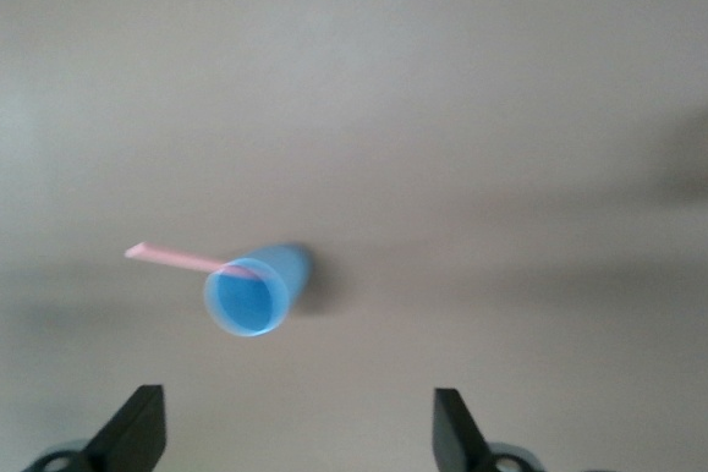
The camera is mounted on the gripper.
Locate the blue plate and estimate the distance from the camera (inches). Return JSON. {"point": null, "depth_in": null}
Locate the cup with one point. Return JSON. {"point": [248, 291]}
